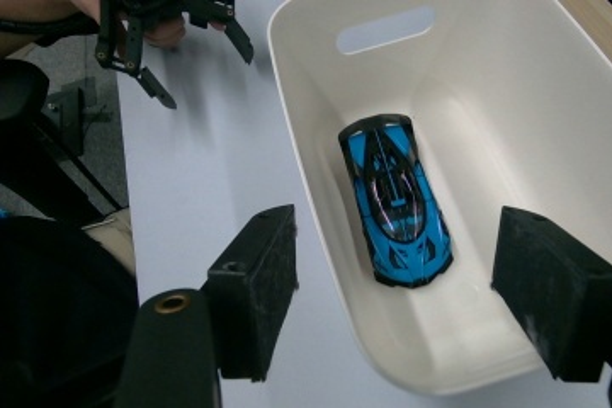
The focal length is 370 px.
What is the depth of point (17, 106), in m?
0.380
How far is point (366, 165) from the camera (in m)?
0.321
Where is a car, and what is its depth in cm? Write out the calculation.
Location: (407, 233)
Endpoints: (375, 115), (420, 285)
Apparent size = sqrt((420 - 375)^2 + (285 - 115)^2) = 176 px
Physical size ≈ 15.4 cm
Distance = focal length * physical size / apparent size = 370 * 15.4 / 176 = 32.4 cm
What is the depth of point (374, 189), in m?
0.313
